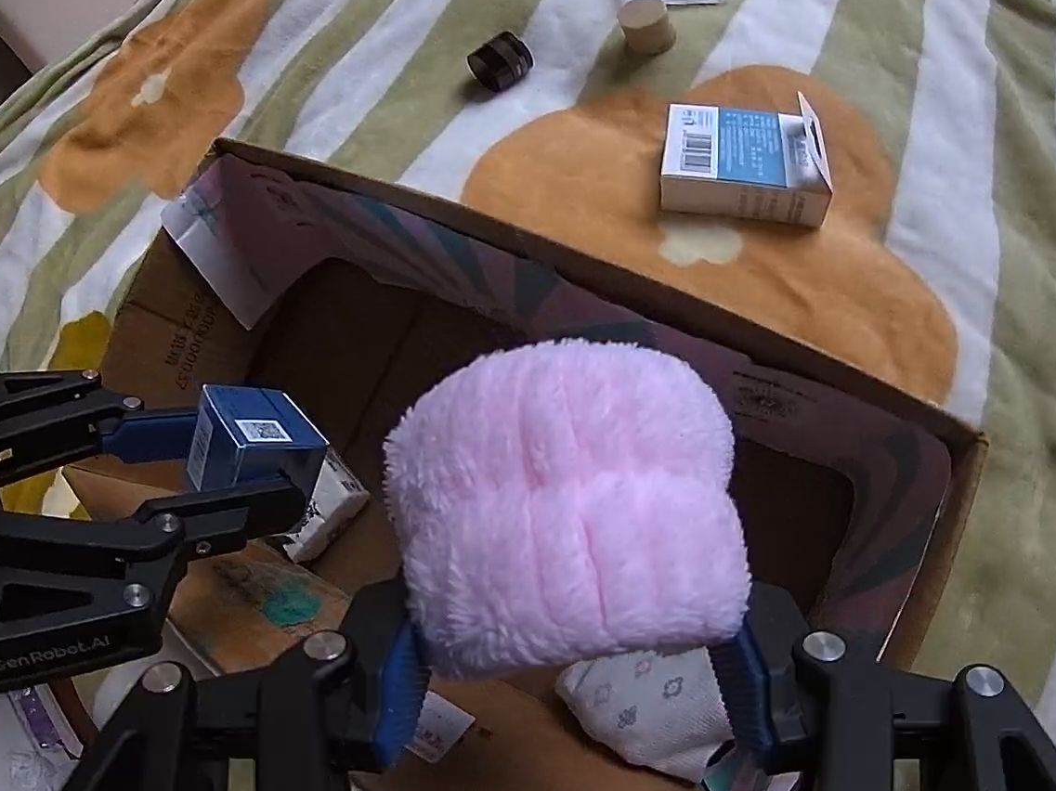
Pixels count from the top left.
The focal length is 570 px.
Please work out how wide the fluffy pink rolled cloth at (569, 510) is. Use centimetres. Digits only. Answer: 6
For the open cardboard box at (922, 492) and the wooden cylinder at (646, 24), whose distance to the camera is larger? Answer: wooden cylinder
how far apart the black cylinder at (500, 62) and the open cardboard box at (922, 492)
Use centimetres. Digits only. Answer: 33
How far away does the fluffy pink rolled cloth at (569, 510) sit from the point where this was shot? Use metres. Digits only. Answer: 0.08
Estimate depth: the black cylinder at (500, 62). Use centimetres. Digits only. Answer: 32
